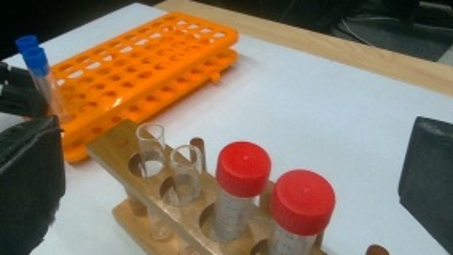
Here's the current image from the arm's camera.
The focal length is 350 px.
Prompt: Tell me how far into the scene the orange rack at (125, 78) sits, measured from the camera. (Unit: centimetres) A rough figure will do.
Response: The picture puts the orange rack at (125, 78) at a depth of 35 cm.

Prompt: How about the red cap at (244, 161), does it exceed 0.9 cm across? (yes/no)
Response: yes

Prompt: Tell me how far into the scene the red cap at (244, 161) sits, measured from the camera. (Unit: centimetres) A rough figure will do.
Response: Looking through the camera, the red cap at (244, 161) is about 13 cm away.

